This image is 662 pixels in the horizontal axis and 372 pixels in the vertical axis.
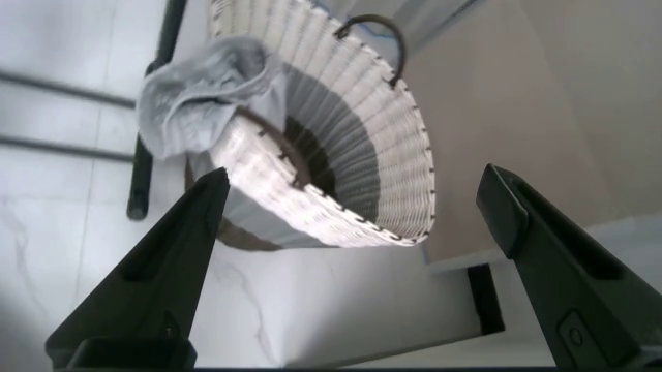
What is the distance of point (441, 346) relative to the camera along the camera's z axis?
1.00m

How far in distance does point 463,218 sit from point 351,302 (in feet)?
1.46

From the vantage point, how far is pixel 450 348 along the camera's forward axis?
97.9cm

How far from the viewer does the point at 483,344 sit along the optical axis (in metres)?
1.00

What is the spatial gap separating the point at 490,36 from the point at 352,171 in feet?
2.16

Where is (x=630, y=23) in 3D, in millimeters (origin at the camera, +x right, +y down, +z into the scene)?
(693, -376, 756)

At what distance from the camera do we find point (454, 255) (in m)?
1.08

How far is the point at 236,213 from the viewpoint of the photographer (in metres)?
0.62

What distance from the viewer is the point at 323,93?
731 mm

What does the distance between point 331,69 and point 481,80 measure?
0.60 meters

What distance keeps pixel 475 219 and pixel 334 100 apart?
60.2cm

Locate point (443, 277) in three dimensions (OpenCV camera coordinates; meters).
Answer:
(0.401, 0.316, 1.164)

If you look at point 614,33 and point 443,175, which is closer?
point 614,33

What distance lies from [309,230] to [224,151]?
19.8cm

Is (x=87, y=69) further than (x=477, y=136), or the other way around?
(x=477, y=136)

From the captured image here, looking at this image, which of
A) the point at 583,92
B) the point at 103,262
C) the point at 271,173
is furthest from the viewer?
the point at 583,92

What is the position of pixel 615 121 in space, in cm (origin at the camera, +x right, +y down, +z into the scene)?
(67.2, -15.4, 77.0)

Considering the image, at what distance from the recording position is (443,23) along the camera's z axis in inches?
45.58

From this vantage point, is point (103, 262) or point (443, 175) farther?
point (443, 175)

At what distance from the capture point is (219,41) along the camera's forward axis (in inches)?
14.56

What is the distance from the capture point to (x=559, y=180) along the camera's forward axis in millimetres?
856

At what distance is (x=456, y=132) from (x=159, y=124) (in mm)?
916

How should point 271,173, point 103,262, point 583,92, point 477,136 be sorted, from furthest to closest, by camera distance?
1. point 477,136
2. point 583,92
3. point 103,262
4. point 271,173
